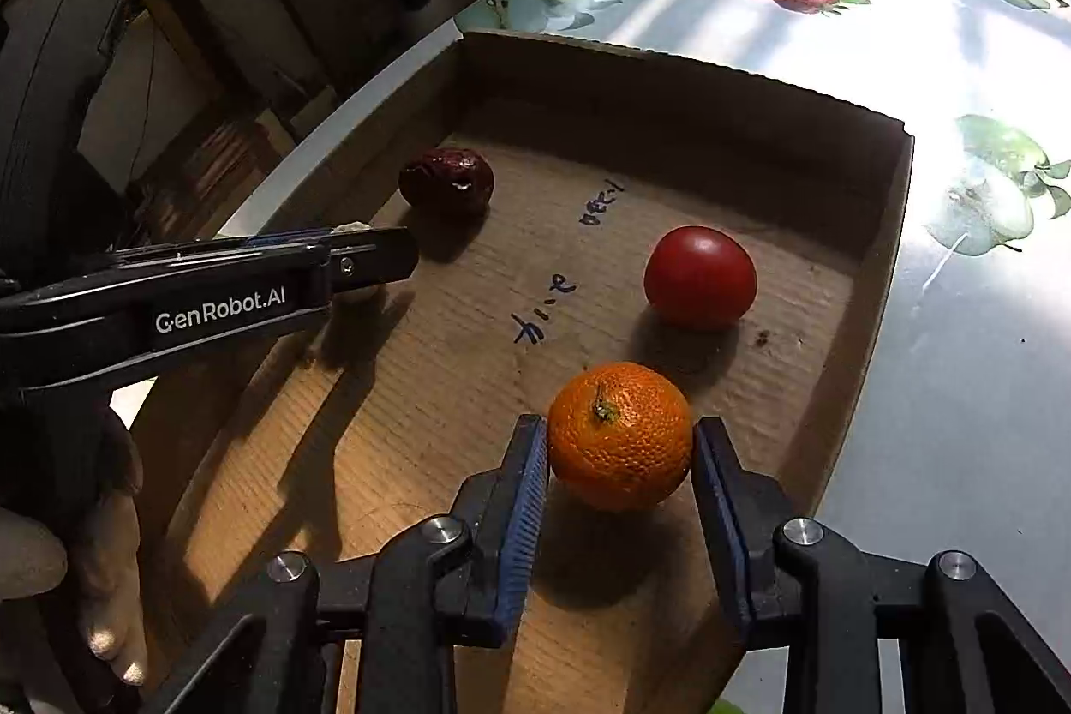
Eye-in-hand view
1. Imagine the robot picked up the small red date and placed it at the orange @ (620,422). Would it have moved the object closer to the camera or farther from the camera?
closer
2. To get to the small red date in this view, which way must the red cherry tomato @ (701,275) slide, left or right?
left
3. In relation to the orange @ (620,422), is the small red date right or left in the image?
left
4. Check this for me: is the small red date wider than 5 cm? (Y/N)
N
